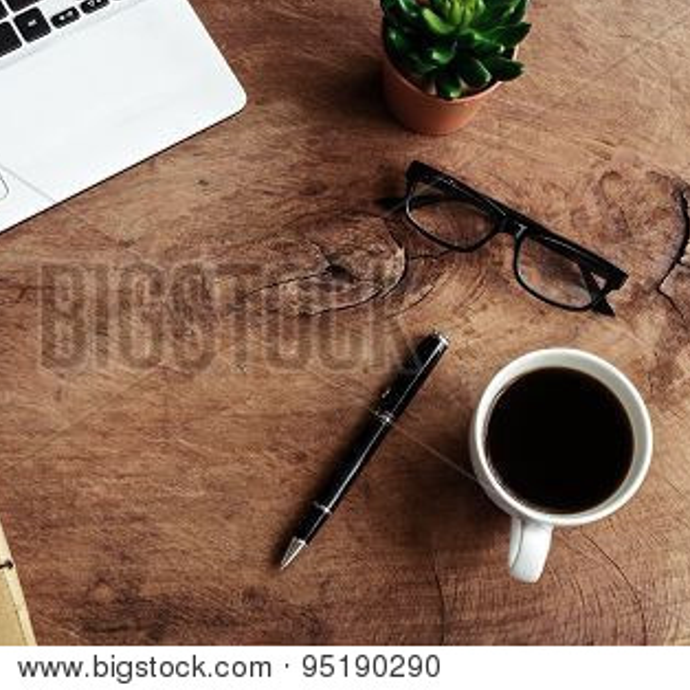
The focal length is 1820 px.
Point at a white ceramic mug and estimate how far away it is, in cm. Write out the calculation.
Location: (528, 515)
Edge pixels: (513, 576), (592, 357)
Span in the image = √((592 - 513)² + (576 - 357)²) = 233 px
Physical span ≈ 11.3 cm
Distance from the camera = focal length · physical span / span in the image = 1820 · 11.3 / 233 = 88.3 cm
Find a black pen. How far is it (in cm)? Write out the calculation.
Location: (368, 440)
Edge pixels: (282, 568), (440, 335)
Span in the image = √((440 - 282)² + (568 - 335)²) = 282 px
Physical span ≈ 14.3 cm
Distance from the camera = focal length · physical span / span in the image = 1820 · 14.3 / 282 = 92.3 cm
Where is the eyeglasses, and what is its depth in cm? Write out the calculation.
Location: (532, 240)
Edge pixels: (407, 185), (614, 313)
Span in the image = √((614 - 407)² + (313 - 185)²) = 243 px
Physical span ≈ 12.6 cm
Distance from the camera = focal length · physical span / span in the image = 1820 · 12.6 / 243 = 94.4 cm
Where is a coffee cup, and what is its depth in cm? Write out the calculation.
Location: (559, 447)
Edge pixels: (517, 579), (587, 354)
Span in the image = √((587 - 517)² + (579 - 354)²) = 236 px
Physical span ≈ 11.5 cm
Distance from the camera = focal length · physical span / span in the image = 1820 · 11.5 / 236 = 88.7 cm
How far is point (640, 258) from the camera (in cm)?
94.8
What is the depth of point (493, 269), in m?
0.95
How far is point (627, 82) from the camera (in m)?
0.97
